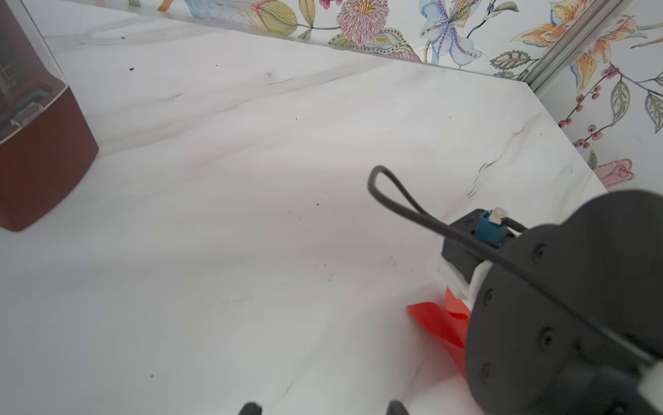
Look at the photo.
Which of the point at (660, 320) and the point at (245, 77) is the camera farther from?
the point at (245, 77)

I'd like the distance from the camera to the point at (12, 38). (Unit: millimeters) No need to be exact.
205 mm

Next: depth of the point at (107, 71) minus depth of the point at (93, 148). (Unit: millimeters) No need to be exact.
61 mm

